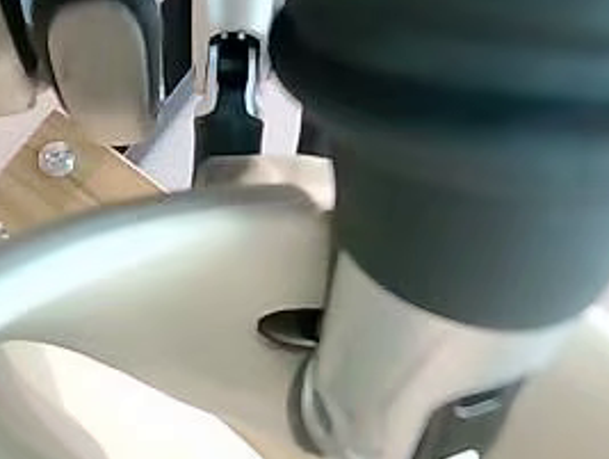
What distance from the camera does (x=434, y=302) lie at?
74mm

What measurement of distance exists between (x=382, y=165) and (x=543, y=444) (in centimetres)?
8.5

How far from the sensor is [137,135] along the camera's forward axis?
0.368 feet

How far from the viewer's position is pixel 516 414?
0.132m

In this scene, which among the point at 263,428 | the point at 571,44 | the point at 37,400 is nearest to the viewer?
the point at 571,44

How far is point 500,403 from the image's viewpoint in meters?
0.086

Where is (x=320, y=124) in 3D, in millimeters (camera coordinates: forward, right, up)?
(67, 1, 10)

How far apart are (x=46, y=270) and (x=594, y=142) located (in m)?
0.057

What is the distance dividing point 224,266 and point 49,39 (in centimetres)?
4.4

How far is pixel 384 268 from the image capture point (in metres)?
0.074

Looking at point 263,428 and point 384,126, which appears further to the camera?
point 263,428

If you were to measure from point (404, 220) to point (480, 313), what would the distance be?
1.3cm

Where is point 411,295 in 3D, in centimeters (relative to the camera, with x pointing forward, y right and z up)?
(7.5, 1.0, -0.7)

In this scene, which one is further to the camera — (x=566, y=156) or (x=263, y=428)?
(x=263, y=428)

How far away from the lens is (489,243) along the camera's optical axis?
0.068 meters

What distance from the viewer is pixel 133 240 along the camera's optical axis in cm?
8.3

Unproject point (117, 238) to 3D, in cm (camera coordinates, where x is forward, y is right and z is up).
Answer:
(8.2, -2.3, -0.1)

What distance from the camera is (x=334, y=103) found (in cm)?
6.4

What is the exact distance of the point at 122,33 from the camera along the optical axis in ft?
0.317

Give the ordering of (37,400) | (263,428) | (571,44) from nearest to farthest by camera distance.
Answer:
(571,44), (263,428), (37,400)

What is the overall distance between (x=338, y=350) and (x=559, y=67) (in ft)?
0.135

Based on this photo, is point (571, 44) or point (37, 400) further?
point (37, 400)
